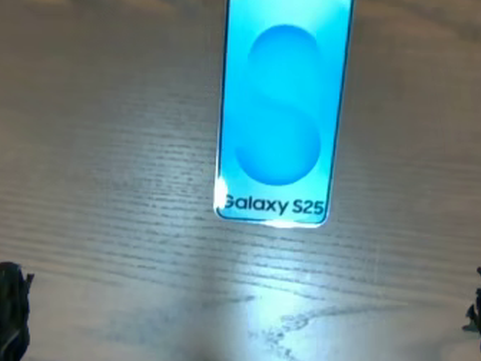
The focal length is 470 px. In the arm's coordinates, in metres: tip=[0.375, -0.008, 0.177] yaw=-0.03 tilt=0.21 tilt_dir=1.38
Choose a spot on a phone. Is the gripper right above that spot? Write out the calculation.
Phone: pixel (291, 6)
Spot straight below the gripper: (239, 110)
Gap right in the image ~ 0.027 m
Gap up in the image ~ 0.058 m
Image right, in the arm's axes = (cos(yaw), sin(yaw)) = (cos(-0.03), sin(-0.03)) = (1.000, -0.030)
Image up, in the arm's axes = (-sin(yaw), cos(yaw)) = (0.030, 1.000)
Move = gap right * image right + gap up * image up = 0.027 * (1.000, -0.030) + 0.058 * (0.030, 1.000) = (0.029, 0.057) m
New position = tip + move = (0.375, -0.008) + (0.029, 0.057) = (0.404, 0.049) m
Distance to move = sqrt(0.029**2 + 0.057**2) = 0.064 m
Lined up (within 0.02 m)? 0.064 >= 0.02, so no
